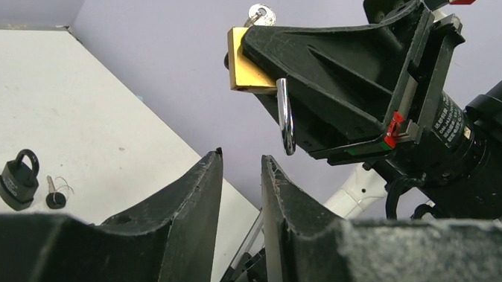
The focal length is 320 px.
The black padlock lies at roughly 42.9 cm from the camera.
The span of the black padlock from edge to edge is 5.3 cm.
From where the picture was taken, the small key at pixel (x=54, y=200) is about 48.1 cm away.
